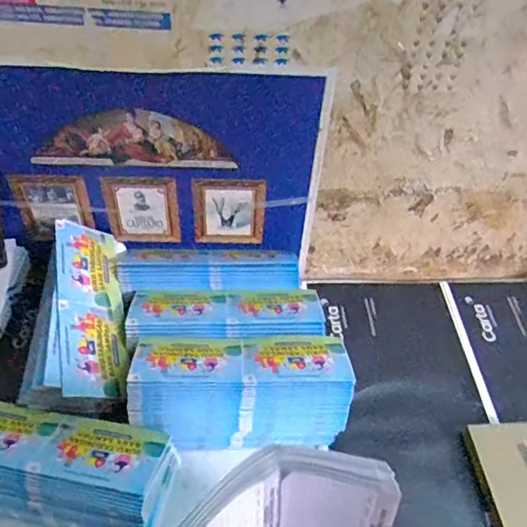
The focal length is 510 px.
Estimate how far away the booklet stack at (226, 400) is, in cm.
74.7
